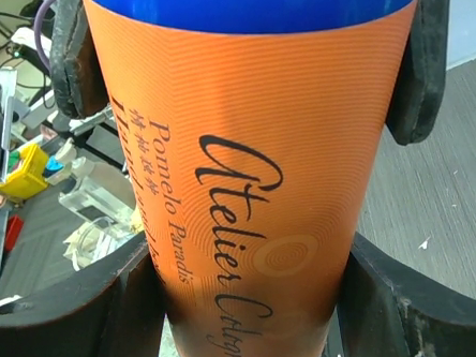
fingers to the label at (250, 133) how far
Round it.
Distance from the claw tips to the label at (250, 133) is estimated at 0.09 m.
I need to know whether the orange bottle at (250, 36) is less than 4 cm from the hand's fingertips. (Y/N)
N
